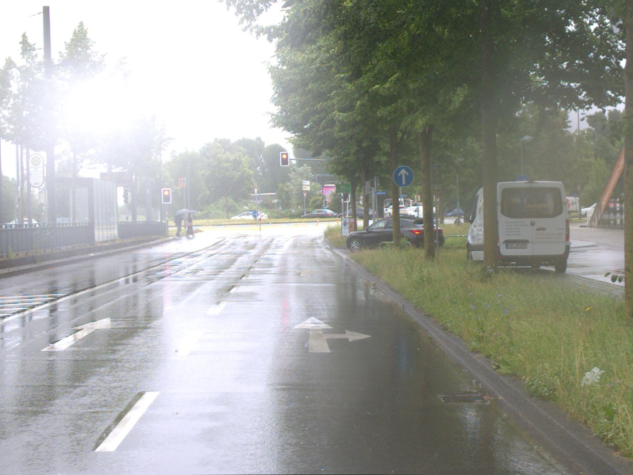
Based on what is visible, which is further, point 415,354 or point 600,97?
point 415,354

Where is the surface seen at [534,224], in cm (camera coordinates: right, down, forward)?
(543, -33, 3383)

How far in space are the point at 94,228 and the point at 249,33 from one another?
29.2 m

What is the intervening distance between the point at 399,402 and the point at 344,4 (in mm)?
19067

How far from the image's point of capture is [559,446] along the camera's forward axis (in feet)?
30.2

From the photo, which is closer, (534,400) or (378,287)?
(534,400)

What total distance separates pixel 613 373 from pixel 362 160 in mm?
51627

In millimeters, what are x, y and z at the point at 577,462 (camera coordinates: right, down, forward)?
(1660, 1426, 8659)

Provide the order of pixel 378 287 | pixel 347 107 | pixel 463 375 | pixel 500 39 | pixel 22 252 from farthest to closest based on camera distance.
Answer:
pixel 22 252 → pixel 347 107 → pixel 378 287 → pixel 500 39 → pixel 463 375

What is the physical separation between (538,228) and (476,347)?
19.3 meters

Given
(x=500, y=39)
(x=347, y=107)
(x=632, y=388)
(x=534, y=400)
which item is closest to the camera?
(x=632, y=388)

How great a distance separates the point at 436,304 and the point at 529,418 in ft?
33.7

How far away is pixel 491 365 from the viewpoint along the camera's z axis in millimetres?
12564

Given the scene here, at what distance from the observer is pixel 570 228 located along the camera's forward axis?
3383cm

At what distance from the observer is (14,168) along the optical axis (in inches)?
1486

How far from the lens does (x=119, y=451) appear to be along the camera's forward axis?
8965mm

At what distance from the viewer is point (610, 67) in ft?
69.2

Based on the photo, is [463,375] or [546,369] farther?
[463,375]

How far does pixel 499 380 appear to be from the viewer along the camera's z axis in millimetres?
12325

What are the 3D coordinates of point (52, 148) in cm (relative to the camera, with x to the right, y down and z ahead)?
(-843, -283, 4324)

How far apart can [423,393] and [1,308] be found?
17.8 metres

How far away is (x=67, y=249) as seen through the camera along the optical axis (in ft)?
148

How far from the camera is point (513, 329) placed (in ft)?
47.8
